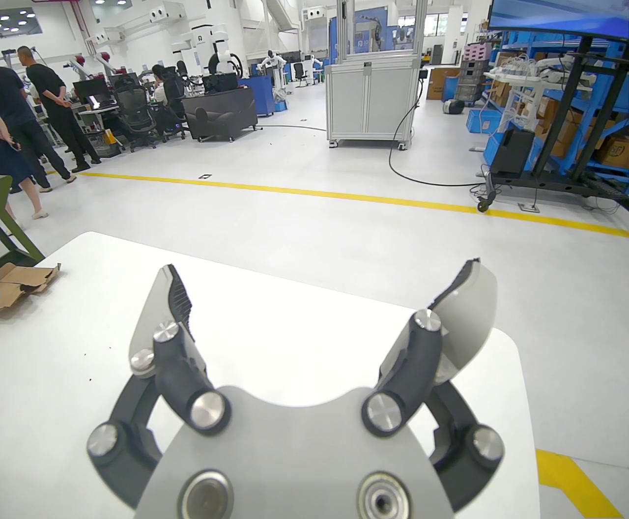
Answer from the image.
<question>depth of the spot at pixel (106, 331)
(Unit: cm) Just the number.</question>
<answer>38</answer>
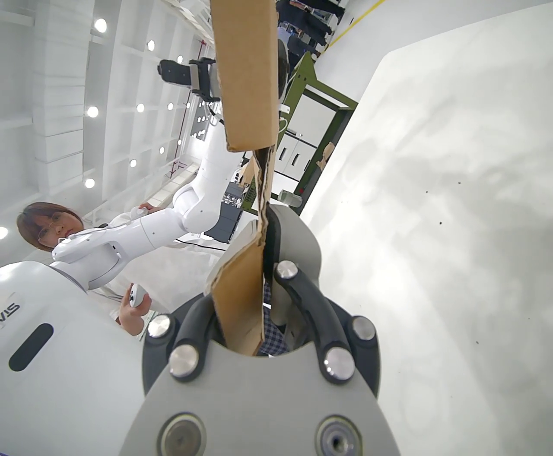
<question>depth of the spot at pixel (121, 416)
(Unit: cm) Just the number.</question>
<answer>28</answer>
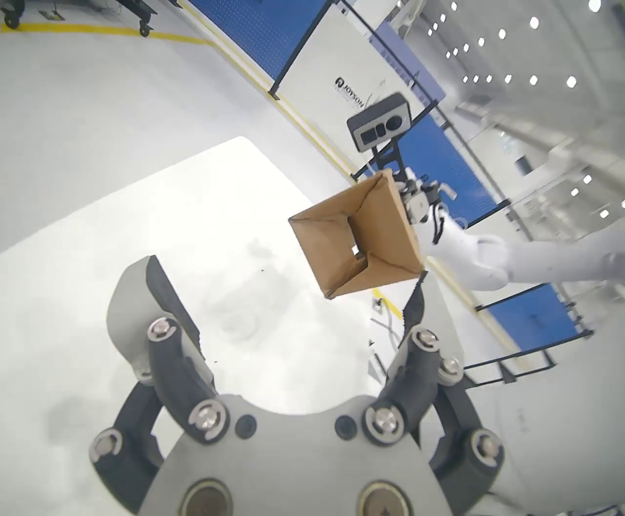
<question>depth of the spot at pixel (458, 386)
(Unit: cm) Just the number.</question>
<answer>7</answer>
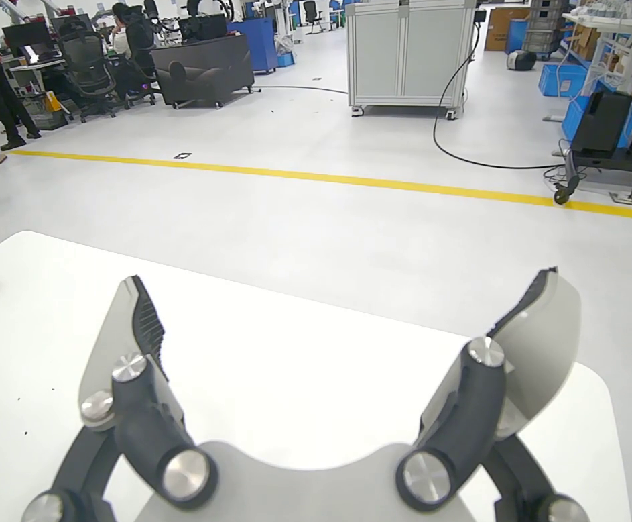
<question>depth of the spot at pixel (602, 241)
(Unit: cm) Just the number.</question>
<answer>132</answer>
